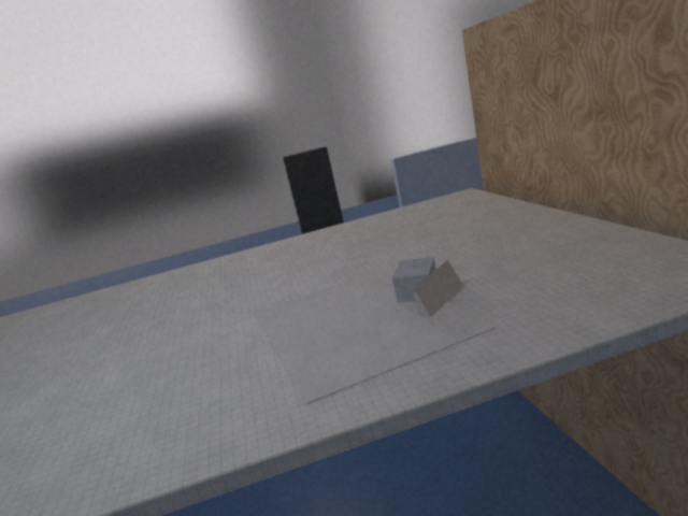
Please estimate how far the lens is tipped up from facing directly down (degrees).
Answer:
73
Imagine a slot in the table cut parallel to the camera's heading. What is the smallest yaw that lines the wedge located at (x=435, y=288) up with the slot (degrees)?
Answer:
40
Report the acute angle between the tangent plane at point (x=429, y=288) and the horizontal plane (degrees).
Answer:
65
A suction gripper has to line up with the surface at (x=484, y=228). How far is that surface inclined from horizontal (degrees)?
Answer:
0
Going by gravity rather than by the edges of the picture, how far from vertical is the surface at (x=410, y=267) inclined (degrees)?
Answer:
90
